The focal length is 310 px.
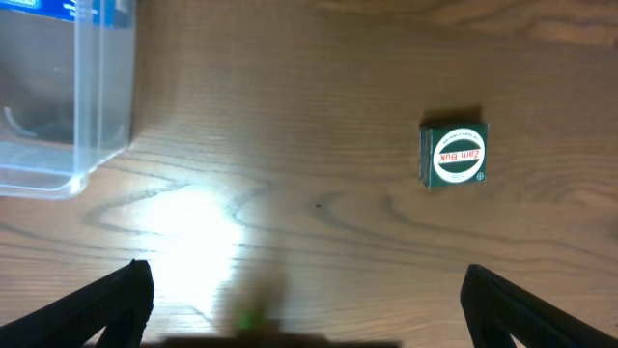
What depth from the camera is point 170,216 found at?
32.8cm

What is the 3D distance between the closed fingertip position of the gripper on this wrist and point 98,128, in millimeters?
244

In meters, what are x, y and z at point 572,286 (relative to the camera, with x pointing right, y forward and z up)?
(0.355, 0.415, -0.152)

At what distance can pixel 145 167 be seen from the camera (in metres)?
0.312

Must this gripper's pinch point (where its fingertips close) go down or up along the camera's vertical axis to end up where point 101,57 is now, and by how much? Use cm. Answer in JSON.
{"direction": "up", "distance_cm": 12.3}

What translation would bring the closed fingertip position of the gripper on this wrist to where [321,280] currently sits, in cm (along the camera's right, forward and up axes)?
(1.8, 27.4, -9.2)

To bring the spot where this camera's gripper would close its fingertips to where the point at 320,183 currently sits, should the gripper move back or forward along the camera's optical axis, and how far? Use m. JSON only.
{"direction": "forward", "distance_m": 0.243}

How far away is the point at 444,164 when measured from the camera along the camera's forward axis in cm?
31.9

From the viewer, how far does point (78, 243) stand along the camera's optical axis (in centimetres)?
32.4

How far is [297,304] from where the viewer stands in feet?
1.225

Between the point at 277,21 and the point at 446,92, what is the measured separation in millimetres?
187

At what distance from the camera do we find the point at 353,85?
1.036 feet

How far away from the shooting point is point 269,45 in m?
0.297

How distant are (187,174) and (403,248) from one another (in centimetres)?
25.6

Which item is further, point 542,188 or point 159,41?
point 542,188

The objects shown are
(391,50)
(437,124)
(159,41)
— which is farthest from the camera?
(437,124)

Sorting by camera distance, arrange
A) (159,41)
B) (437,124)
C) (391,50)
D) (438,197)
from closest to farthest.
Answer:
(159,41), (391,50), (437,124), (438,197)

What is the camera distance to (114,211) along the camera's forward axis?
0.319 meters

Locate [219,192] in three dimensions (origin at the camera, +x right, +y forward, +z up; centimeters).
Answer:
(-9.0, 32.8, -2.1)

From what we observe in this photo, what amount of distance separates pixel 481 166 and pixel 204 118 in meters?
0.287

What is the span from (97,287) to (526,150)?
1.368 ft

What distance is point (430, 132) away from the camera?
313mm

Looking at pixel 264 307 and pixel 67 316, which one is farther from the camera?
pixel 264 307

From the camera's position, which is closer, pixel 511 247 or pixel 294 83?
pixel 294 83

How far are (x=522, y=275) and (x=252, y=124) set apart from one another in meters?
0.390

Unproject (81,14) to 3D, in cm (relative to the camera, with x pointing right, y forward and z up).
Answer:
(-15.2, 21.0, 10.7)

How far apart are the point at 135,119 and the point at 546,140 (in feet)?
1.453
